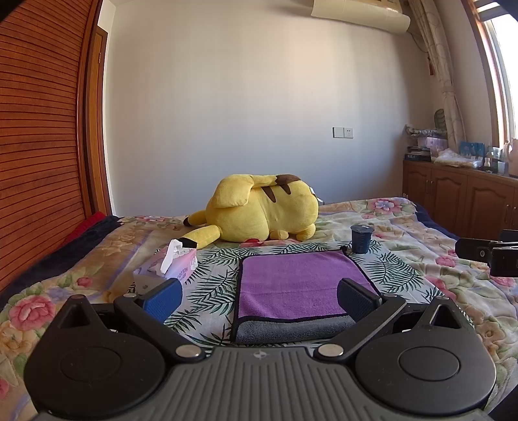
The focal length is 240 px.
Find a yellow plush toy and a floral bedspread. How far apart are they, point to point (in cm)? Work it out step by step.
Yellow plush toy: pixel (247, 206), depth ~ 75.5 cm
Floral bedspread: pixel (101, 277), depth ~ 51.1 cm
Gap in the image plane ~ 41.3 cm
Depth gap = 75.5 - 51.1 = 24.4 cm
Distance = sqrt(gap in the image plane**2 + depth gap**2) = sqrt(41.3**2 + 24.4**2) = 48.0 cm
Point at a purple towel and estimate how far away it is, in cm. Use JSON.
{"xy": [285, 293], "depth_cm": 45.5}
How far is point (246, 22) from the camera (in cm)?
138.5
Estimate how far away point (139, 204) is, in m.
1.773
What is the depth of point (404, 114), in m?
1.626
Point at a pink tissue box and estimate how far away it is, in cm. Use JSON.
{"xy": [146, 278], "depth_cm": 43.2}
